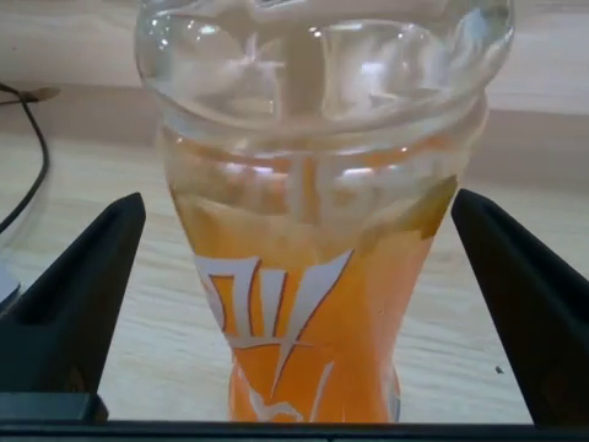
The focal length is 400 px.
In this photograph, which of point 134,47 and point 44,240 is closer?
point 44,240

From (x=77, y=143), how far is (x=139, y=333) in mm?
230

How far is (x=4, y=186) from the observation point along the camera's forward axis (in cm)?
32.1

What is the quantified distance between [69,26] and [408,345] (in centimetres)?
45.3

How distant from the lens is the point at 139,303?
0.215 metres

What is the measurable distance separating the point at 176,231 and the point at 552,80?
32.4 centimetres

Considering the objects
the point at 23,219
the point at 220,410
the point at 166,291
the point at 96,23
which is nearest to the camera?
the point at 220,410

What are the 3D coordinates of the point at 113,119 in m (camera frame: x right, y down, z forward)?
(-0.176, -0.098, 0.380)

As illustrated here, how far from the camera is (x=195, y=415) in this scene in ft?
0.563

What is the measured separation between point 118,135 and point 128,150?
34 mm

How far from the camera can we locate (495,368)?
0.184m

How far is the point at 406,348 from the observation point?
0.630ft

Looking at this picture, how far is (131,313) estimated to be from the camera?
0.210m

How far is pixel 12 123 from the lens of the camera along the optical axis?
40.4cm

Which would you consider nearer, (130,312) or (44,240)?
(130,312)

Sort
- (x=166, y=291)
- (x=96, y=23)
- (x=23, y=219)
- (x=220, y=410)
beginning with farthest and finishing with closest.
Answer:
(x=96, y=23) > (x=23, y=219) > (x=166, y=291) > (x=220, y=410)

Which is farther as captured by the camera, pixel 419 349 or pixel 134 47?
pixel 134 47

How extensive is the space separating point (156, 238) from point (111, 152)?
13.0cm

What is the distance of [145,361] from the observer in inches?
7.47

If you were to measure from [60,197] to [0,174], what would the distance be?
0.089m

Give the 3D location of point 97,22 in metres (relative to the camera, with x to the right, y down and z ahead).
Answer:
(-0.204, -0.205, 0.401)

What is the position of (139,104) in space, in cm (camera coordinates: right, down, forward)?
(-15.9, -11.8, 40.0)

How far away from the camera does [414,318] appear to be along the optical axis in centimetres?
20.4
